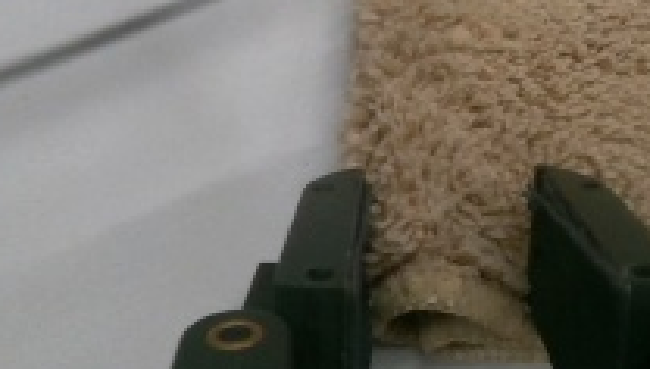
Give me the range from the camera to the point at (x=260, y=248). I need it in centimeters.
Around 11.5 centimeters.

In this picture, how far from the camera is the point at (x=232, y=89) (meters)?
Around 0.127 meters.

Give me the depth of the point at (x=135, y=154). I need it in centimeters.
Around 12.0 centimeters.

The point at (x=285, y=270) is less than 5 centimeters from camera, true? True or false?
False.

